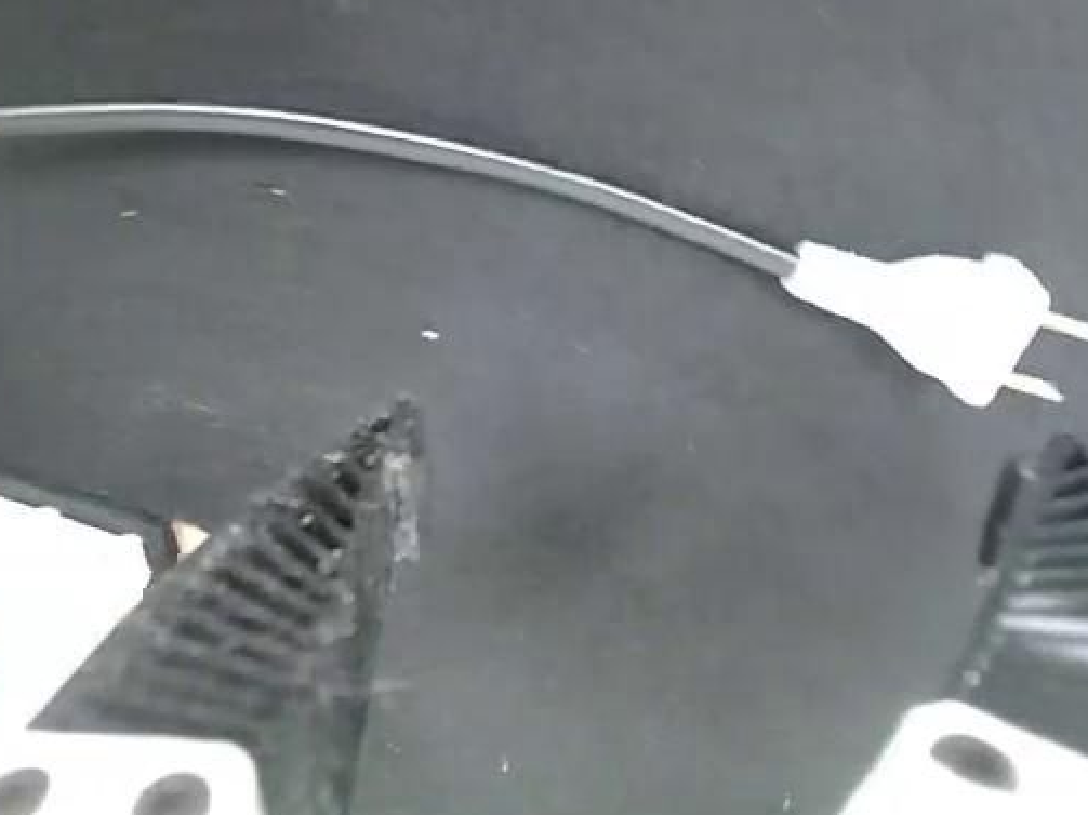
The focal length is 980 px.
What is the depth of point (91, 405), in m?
0.176
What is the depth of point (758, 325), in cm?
18.0
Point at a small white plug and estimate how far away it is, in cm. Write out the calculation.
Location: (963, 316)
Endpoints: (907, 359), (969, 260)
Size in pixels = √((969 - 907)² + (359 - 260)²) = 117 px
Actual size ≈ 2.1 cm
Depth = focal length × actual size / size in pixels = 980 × 2.1 / 117 = 17.6 cm
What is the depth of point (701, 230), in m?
0.172
